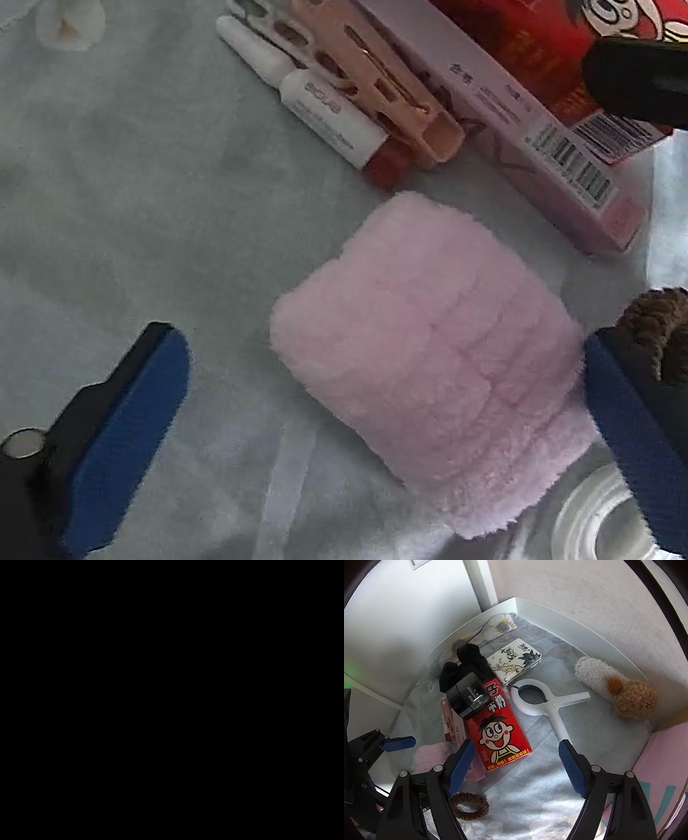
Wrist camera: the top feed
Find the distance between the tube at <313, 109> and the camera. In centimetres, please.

12.1 centimetres

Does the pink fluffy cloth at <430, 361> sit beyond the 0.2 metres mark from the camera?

no

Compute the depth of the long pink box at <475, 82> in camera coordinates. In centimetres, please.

12.1 centimetres

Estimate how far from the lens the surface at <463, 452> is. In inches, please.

4.2 inches

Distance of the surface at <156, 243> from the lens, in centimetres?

11.7 centimetres

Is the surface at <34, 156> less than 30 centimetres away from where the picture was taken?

yes

